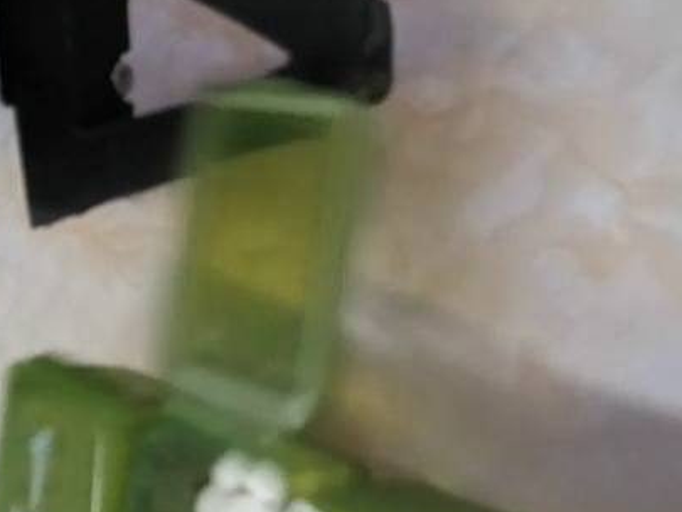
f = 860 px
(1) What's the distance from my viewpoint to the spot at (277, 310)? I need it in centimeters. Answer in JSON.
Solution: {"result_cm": 10.6}
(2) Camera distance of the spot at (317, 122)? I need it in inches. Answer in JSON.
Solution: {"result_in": 4.2}
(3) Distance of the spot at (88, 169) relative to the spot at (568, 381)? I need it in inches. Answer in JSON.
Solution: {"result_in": 3.5}
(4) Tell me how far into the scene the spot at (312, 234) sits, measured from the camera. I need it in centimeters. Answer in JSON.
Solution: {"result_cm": 10.4}
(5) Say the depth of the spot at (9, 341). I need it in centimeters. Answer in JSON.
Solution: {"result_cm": 18.0}
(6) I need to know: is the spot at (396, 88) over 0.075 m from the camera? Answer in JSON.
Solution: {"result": true}
